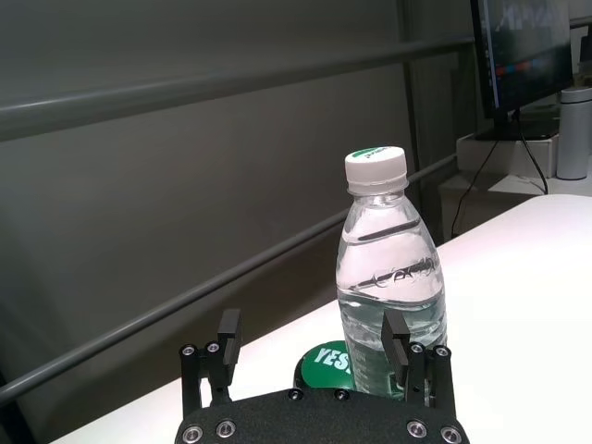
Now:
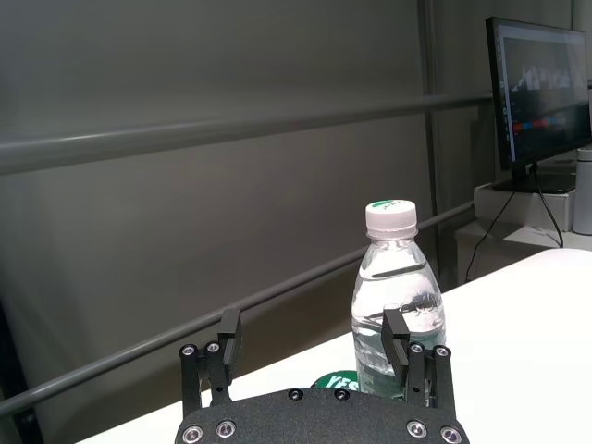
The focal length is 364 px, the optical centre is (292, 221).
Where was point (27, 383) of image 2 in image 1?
[5, 378]
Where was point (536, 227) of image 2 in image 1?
[520, 175]
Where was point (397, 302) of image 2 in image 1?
[388, 268]
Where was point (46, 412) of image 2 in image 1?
[29, 404]
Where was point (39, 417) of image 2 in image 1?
[23, 409]
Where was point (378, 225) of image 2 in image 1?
[361, 178]
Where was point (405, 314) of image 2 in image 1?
[399, 283]
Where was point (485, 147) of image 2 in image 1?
[466, 96]
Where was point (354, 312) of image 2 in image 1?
[339, 281]
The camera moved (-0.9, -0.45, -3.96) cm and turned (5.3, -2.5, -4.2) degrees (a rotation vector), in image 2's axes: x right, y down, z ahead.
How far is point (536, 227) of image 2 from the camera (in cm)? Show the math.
In image 1: (520, 175)
Lens distortion: small
Without the rotation = (520, 175) rotated by (-5.3, 2.5, 4.2) degrees = (543, 226)
Shift in x = 543 - 536 = 7 px, too small to triangulate
Depth ~ 99.1 cm
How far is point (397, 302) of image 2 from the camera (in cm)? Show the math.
In image 1: (388, 268)
Lens distortion: small
Without the rotation = (388, 268) rotated by (-5.3, 2.5, 4.2) degrees = (402, 311)
Shift in y = 311 - 302 = 9 px, too small to triangulate
Depth ~ 22.2 cm
